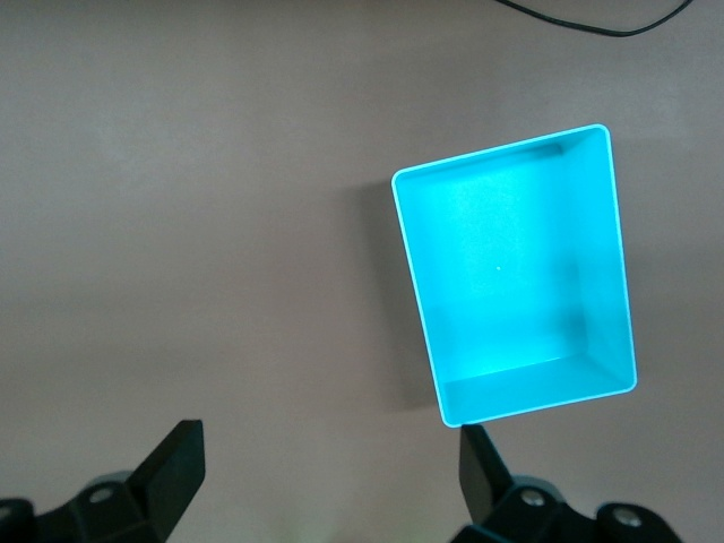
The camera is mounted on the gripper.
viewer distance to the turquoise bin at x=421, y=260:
59.7 cm
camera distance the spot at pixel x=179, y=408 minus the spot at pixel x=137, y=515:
54.7 cm
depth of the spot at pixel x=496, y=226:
58.6 cm
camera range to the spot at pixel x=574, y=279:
59.8 cm
